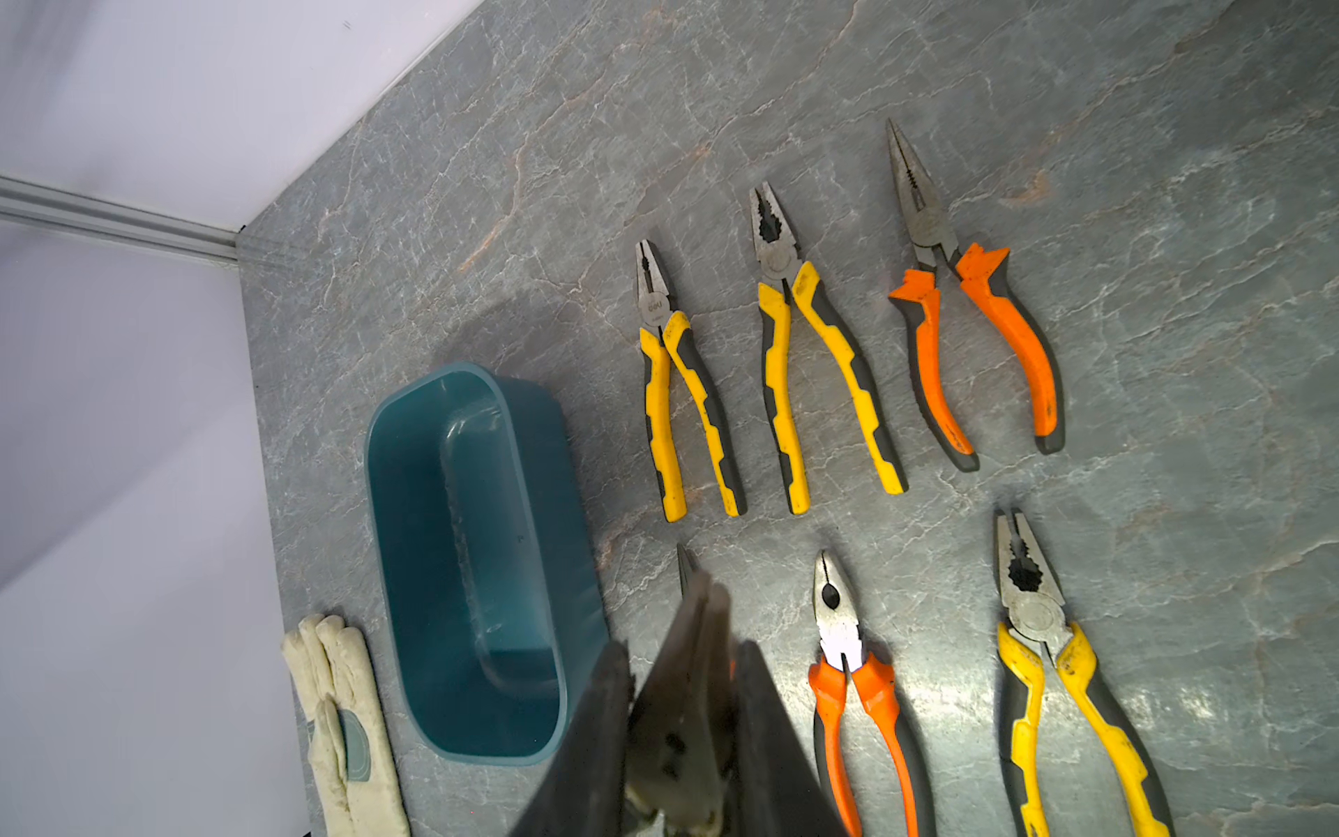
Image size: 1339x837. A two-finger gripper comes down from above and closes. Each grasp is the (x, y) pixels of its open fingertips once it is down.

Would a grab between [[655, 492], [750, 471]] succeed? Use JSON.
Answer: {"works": false, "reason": "off_balance"}

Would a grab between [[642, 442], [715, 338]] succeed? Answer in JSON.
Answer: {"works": true}

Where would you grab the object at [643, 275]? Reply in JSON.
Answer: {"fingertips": [[640, 393], [727, 362]]}

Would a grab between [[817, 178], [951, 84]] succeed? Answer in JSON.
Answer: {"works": false, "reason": "slips"}

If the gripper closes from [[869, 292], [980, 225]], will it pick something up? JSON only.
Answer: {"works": true}

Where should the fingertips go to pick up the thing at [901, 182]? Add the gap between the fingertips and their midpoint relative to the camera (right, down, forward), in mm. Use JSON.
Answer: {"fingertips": [[876, 322], [1032, 250]], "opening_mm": 73, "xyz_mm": [140, -55, 237]}

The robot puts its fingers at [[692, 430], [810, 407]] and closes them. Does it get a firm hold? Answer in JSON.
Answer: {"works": false, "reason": "blocked"}

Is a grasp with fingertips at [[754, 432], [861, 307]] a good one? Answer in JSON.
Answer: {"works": true}

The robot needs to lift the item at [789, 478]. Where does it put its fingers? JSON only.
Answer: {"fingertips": [[746, 363], [870, 317]]}

